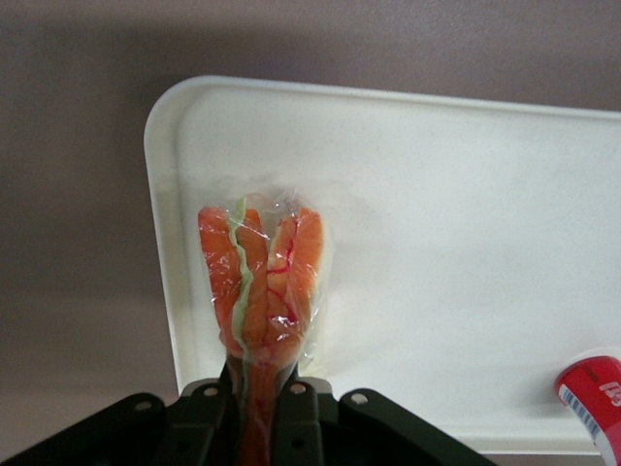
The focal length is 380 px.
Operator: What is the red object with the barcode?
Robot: It looks like a drink can.
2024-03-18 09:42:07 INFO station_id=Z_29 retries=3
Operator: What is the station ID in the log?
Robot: Z_29
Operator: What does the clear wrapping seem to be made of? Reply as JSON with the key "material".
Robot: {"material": "plastic"}
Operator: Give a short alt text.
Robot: Gripper holding a wrapped orange item by a tray
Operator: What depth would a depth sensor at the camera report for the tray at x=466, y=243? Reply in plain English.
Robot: Estimated at 0.213 m.
